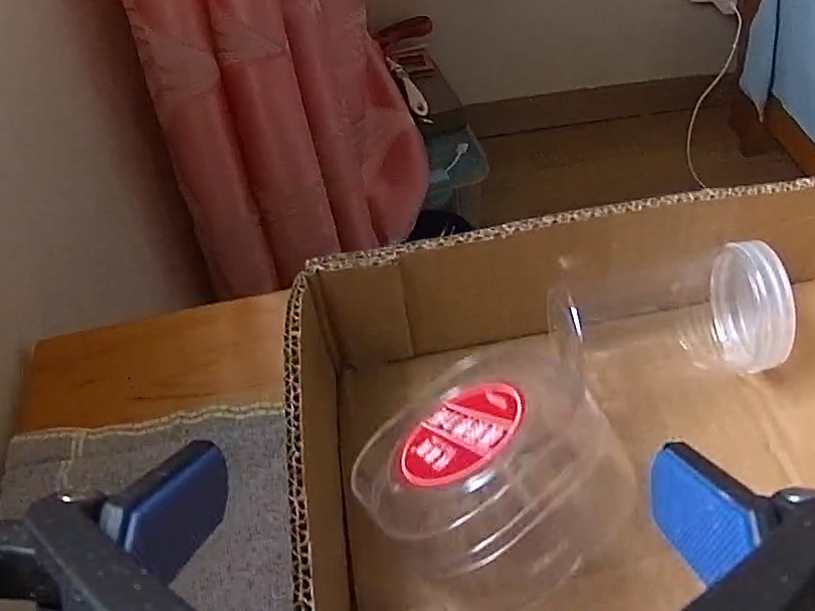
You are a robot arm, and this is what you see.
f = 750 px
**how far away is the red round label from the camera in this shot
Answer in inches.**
roughly 9.4 inches

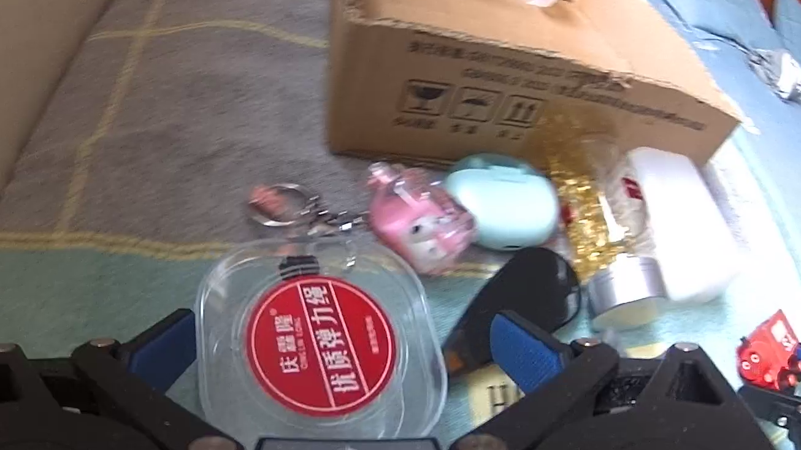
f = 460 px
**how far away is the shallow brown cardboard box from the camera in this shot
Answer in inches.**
roughly 7.1 inches

